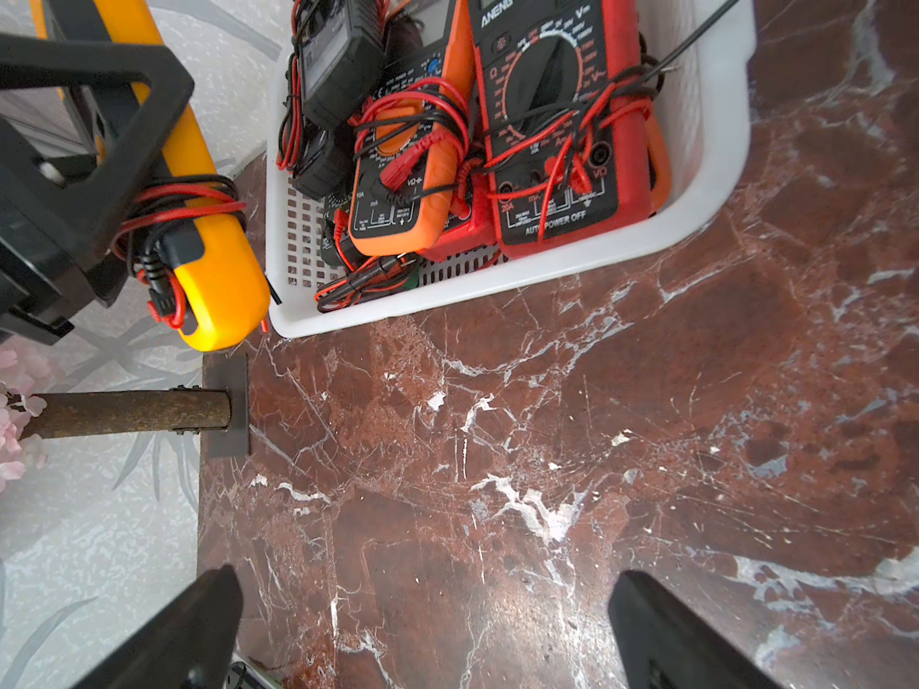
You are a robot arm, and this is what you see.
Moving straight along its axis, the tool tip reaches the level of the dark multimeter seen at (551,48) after 7.7 in.
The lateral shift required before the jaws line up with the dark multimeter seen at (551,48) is 2.6 in right.
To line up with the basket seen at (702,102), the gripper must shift right.
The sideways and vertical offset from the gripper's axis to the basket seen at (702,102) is 4.4 in right and 4.0 in up.
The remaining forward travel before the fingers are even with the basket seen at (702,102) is 4.9 in.
